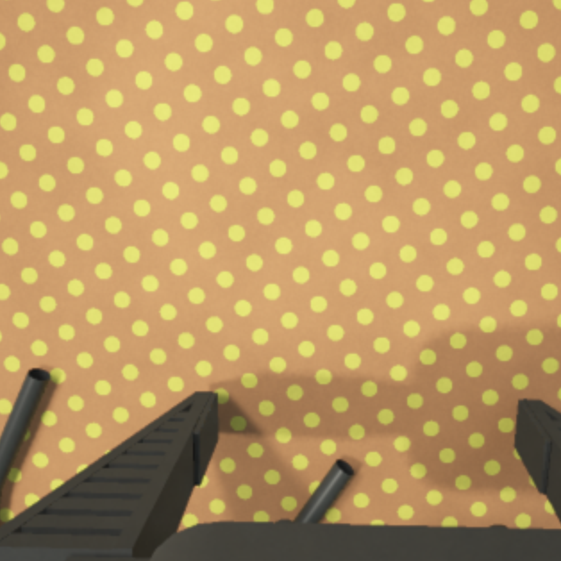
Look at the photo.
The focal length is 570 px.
1. How far apart are the spot at x=442, y=34 and the spot at x=90, y=177 in real space, point to point?
10.2 centimetres
2. I want to know how far the spot at x=442, y=34 is from the camera.
13.8 centimetres
3. please estimate depth for the spot at x=90, y=177
15.9 centimetres
4. Depth estimate for the spot at x=436, y=122, please.
14.3 centimetres
5. So how far away from us is the spot at x=309, y=170 in this picture?
15.1 centimetres
